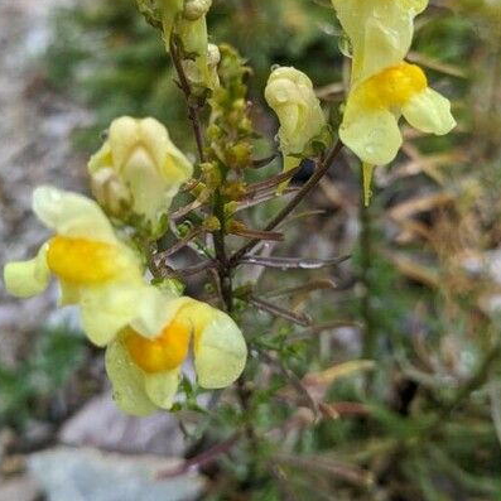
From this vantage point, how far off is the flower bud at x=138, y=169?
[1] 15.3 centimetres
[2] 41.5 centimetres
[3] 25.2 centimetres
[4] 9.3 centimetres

1

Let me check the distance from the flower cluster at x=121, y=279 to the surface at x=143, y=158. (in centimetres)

1.4 centimetres.

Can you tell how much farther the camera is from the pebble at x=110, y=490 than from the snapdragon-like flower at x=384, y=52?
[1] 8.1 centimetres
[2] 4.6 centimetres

1

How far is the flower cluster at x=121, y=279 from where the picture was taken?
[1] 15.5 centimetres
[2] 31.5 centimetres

1

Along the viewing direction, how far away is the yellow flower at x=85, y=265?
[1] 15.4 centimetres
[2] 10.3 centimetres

1

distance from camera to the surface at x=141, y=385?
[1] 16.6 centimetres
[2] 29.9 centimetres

1

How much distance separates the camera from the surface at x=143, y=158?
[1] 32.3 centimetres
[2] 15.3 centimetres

2

